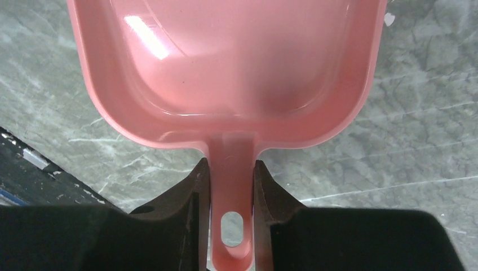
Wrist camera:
tcp to the pink dustpan along the approach axis, how far
Give it in meters. A rough figure will do. Digits only.
Answer: 0.04
pointing line of jaws within 0.015 m of the pink dustpan
(yes/no)
Answer: No
